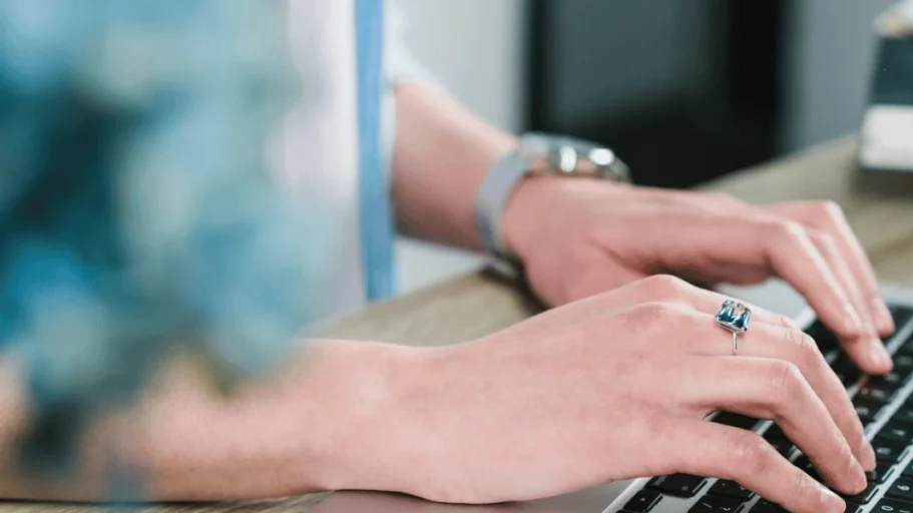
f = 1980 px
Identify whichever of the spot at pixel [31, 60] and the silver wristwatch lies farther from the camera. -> The silver wristwatch
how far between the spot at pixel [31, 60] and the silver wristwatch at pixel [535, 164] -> 41.6 centimeters
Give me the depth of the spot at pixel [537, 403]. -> 65.2 centimeters
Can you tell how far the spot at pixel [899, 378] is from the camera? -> 74.4 centimeters
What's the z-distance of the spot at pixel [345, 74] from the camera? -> 88.2 centimeters
